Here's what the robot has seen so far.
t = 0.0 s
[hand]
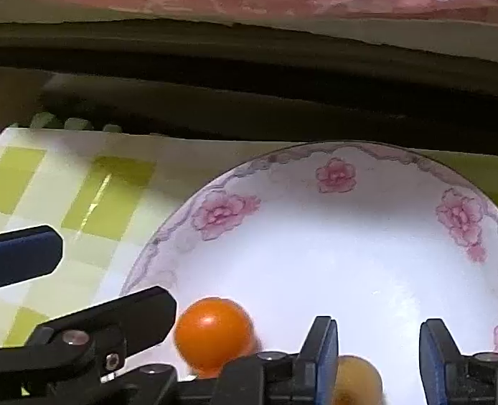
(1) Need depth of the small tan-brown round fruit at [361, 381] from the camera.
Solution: about 193 millimetres
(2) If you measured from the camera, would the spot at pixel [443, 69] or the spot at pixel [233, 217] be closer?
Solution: the spot at pixel [443, 69]
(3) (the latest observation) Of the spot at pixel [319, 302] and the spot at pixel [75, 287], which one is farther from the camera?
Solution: the spot at pixel [75, 287]
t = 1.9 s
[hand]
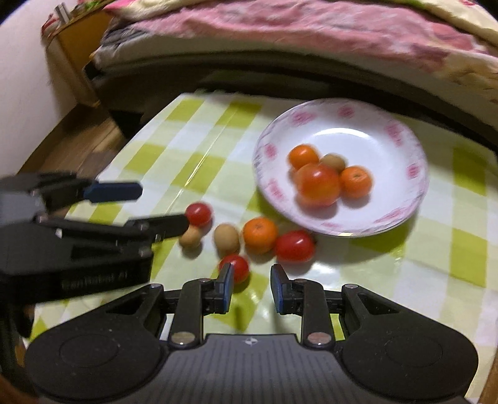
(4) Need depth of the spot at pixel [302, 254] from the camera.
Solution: about 193 millimetres
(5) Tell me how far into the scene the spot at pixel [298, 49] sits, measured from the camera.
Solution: about 246 millimetres
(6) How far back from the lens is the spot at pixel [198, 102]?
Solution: about 375 millimetres
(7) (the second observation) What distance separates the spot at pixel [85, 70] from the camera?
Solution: about 562 millimetres
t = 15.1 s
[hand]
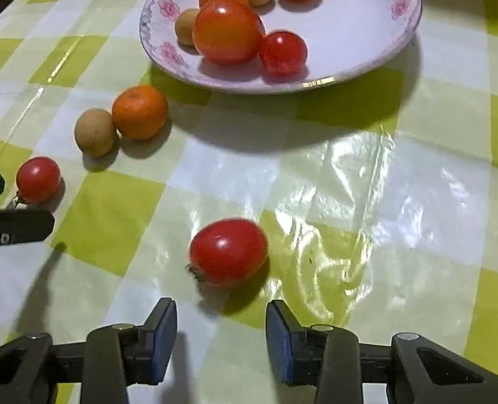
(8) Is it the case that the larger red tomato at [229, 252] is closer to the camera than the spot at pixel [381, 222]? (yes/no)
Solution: yes
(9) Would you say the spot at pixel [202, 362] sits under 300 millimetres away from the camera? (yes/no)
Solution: yes
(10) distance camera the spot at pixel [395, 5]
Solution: about 225 millimetres
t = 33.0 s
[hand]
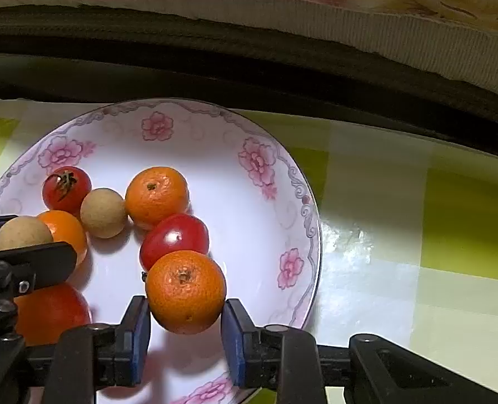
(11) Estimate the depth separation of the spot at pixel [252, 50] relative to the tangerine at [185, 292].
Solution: about 92 millimetres
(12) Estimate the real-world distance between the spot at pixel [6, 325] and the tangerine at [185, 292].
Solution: about 61 millimetres
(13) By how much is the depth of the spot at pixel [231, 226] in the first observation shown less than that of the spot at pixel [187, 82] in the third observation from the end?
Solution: 139 millimetres
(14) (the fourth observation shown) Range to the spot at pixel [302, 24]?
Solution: about 196 millimetres
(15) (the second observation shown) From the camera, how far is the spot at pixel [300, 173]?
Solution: about 207 millimetres
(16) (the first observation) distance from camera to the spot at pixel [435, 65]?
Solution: about 233 millimetres
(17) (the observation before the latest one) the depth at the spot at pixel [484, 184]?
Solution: about 184 millimetres
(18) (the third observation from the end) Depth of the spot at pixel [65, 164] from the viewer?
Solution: about 952 millimetres
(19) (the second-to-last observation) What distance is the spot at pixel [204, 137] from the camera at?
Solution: about 230 millimetres
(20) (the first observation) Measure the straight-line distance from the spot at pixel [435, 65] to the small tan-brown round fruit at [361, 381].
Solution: about 146 millimetres
